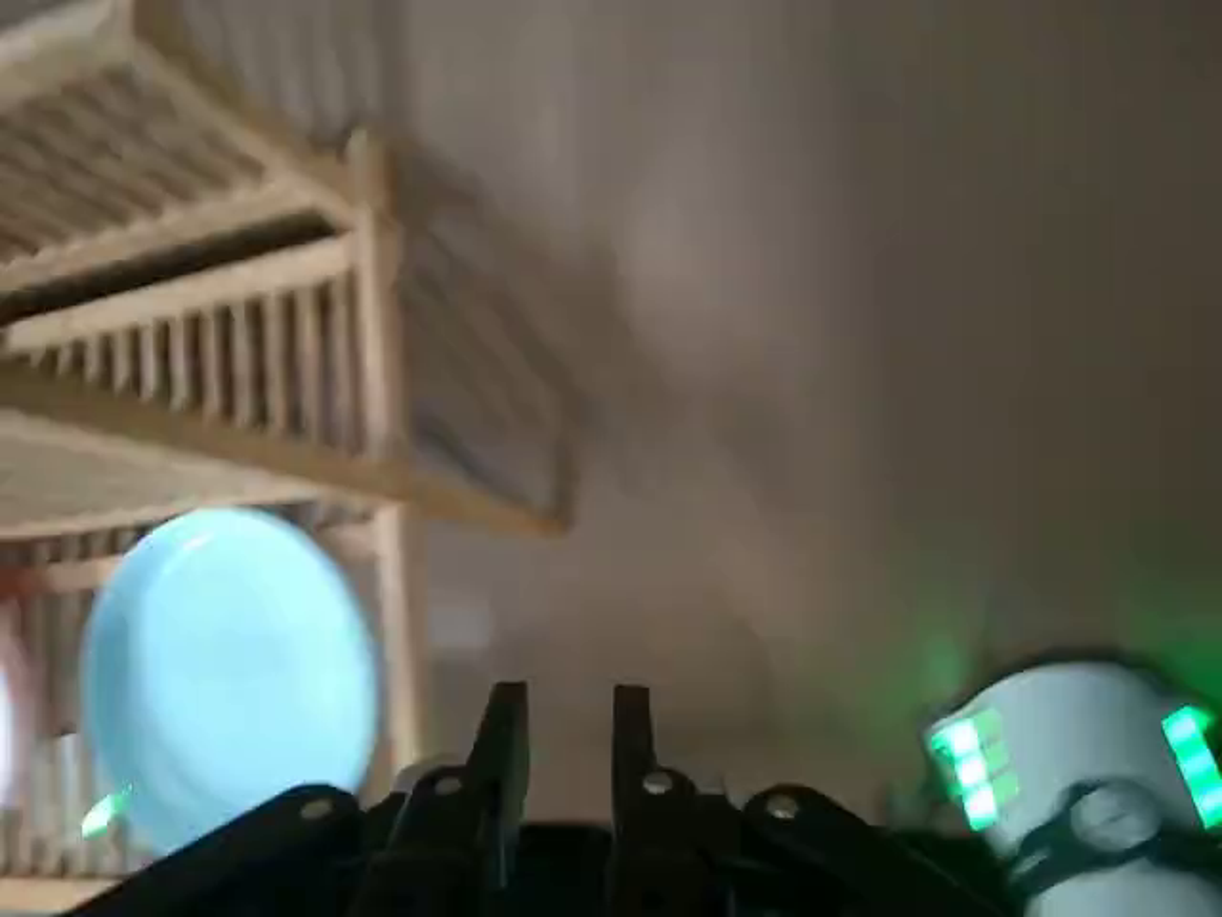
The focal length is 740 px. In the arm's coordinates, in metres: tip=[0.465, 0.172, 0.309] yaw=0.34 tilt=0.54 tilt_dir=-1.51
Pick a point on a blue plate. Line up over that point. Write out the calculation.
Blue plate: pixel (231, 663)
Going straight down, the gripper lands at: (688, 227)
Gap right in the picture ≈ -0.217 m
Gap up in the picture ≈ -0.176 m
Picture right, in the arm's axes = (cos(yaw), sin(yaw)) = (cos(0.34), sin(0.34)) = (0.943, 0.333)
Picture up, in the arm's axes = (-sin(yaw), cos(yaw)) = (-0.333, 0.943)
Move = gap right × picture right + gap up × picture up = -0.217 × (0.943, 0.333) + (-0.176) × (-0.333, 0.943) = (-0.146, -0.238) m
Goal = tip + move = (0.465, 0.172) + (-0.146, -0.238) = (0.319, -0.066) m
Length of the move = √((-0.146)² + (-0.238)²) = 0.279 m
Lined up before moving (within 0.02 m)? 0.279 ≥ 0.02, so no
